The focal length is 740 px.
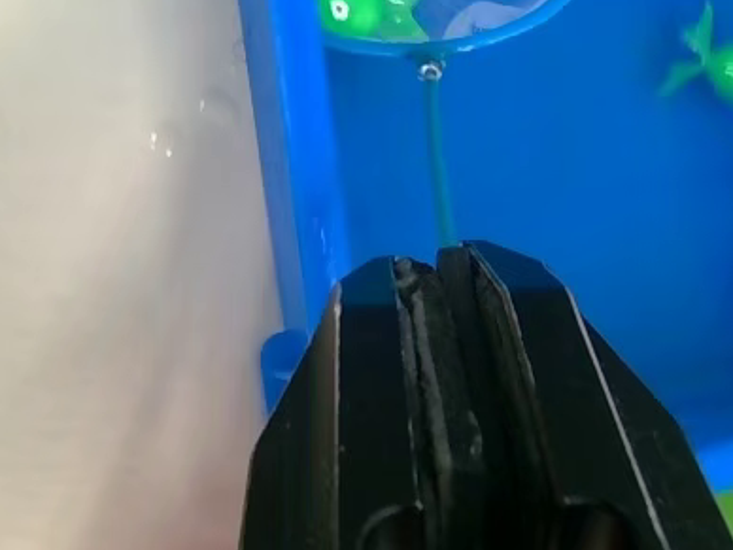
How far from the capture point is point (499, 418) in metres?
0.066

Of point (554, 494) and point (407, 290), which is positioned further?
point (407, 290)

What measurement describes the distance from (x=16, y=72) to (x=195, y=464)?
0.375ft

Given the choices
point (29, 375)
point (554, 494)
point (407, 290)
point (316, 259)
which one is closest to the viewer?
point (554, 494)

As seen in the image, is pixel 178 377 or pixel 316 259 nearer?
pixel 316 259

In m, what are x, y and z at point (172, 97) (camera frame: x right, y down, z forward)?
(-0.054, -0.050, 0.206)

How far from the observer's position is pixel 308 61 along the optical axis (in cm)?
13.7

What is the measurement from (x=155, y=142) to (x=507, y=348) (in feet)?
0.525

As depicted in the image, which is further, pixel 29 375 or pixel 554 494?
pixel 29 375

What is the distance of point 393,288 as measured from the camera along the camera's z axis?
0.252ft

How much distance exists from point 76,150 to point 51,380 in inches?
2.41

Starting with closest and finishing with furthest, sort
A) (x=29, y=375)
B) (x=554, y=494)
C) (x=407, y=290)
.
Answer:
(x=554, y=494), (x=407, y=290), (x=29, y=375)

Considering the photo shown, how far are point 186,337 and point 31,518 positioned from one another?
0.058 m

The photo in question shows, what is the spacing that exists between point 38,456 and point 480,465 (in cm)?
16.1

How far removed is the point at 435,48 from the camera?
0.192m

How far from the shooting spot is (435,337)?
7.2 centimetres

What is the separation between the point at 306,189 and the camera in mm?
134

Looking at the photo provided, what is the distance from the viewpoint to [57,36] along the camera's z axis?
0.200 m

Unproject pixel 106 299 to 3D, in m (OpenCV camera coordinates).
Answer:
(-0.069, 0.006, 0.197)

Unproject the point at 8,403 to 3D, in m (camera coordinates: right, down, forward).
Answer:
(-0.091, 0.032, 0.189)

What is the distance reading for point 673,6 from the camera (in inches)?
9.35

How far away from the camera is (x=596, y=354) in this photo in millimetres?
67

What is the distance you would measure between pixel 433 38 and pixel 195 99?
0.226ft
